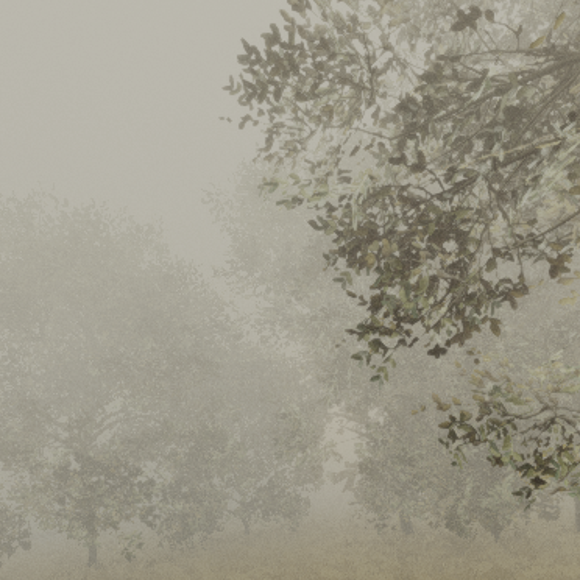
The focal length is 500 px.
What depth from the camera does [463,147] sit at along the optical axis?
5774mm

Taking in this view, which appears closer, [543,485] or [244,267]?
[543,485]

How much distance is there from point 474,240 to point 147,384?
64.1ft

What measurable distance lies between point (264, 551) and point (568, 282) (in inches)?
788

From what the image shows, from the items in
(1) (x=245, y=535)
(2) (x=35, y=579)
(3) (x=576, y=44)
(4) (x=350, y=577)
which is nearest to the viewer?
(3) (x=576, y=44)

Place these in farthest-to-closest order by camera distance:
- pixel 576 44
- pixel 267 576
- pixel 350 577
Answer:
pixel 267 576 > pixel 350 577 > pixel 576 44

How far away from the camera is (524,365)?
13914 millimetres

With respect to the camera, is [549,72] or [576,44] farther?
[576,44]

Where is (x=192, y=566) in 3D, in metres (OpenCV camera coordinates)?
(-3.92, 11.18, 18.95)

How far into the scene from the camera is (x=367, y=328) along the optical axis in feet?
17.2

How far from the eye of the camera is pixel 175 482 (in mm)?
22486

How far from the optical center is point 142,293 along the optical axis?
24.9 meters

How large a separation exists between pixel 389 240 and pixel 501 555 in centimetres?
1312

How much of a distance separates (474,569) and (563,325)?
279 inches

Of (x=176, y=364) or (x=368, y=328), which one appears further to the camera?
(x=176, y=364)

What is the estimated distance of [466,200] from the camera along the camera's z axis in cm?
521

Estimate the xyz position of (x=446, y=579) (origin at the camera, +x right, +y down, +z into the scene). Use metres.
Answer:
(3.87, 7.16, 11.36)

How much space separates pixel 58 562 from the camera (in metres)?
24.1

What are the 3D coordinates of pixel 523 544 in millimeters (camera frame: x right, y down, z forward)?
(7404, 8110, 14646)

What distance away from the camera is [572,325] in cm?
1535

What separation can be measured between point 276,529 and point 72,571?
10.7 metres

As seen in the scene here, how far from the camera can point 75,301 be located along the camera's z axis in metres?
24.5

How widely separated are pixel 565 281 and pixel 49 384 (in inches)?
1044
